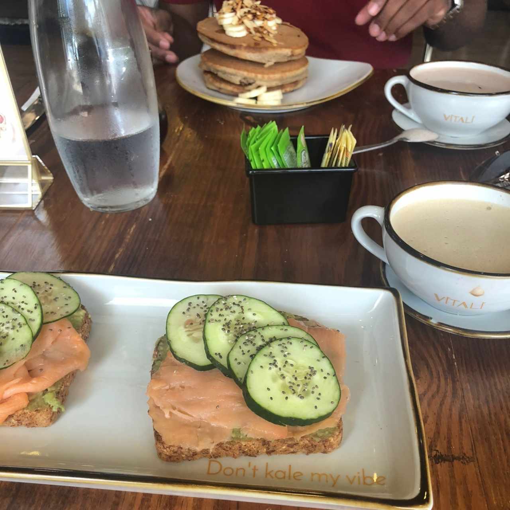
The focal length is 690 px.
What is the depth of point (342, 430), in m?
0.422
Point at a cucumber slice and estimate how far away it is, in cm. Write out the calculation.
Pixel: (291, 383)
Endpoints: (247, 372), (340, 395)
Apparent size = sqrt((340 - 247)^2 + (395 - 372)^2) = 96 px
True size ≈ 5.7 cm
Depth = focal length * true size / apparent size = 690 * 5.7 / 96 = 41.0 cm
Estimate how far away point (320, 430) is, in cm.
41.1
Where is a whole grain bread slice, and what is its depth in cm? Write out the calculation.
Pixel: (251, 444)
Endpoints: (155, 440), (342, 431)
Apparent size = sqrt((342 - 155)^2 + (440 - 431)^2) = 187 px
True size ≈ 11.1 cm
Depth = focal length * true size / apparent size = 690 * 11.1 / 187 = 41.0 cm
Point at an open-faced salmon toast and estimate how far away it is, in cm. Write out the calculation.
Pixel: (232, 392)
Endpoints: (148, 387), (346, 386)
Apparent size = sqrt((346 - 148)^2 + (387 - 386)^2) = 198 px
True size ≈ 11.9 cm
Depth = focal length * true size / apparent size = 690 * 11.9 / 198 = 41.5 cm
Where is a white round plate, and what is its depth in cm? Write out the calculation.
Pixel: (299, 99)
Endpoints: (183, 87), (371, 75)
Apparent size = sqrt((371 - 183)^2 + (87 - 75)^2) = 188 px
True size ≈ 21.2 cm
Depth = focal length * true size / apparent size = 690 * 21.2 / 188 = 77.8 cm
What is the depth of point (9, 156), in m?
0.599
